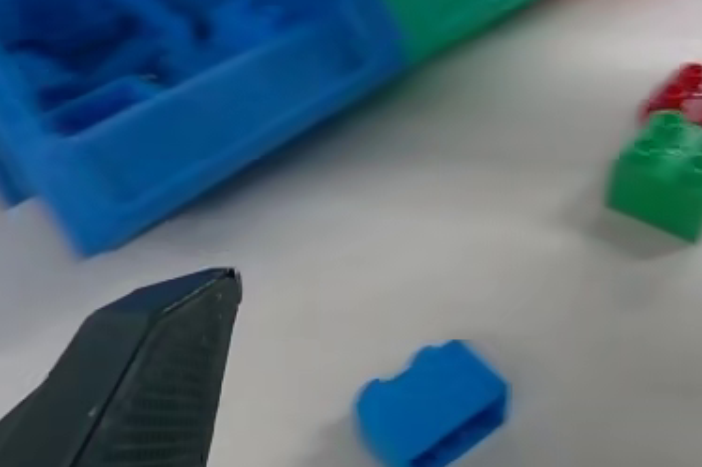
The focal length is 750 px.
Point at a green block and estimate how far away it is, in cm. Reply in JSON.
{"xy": [671, 179], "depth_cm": 22.5}
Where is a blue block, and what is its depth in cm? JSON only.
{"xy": [421, 419], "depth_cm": 17.0}
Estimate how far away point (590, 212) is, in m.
0.24
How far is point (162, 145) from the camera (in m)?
0.20
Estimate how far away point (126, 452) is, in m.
0.07
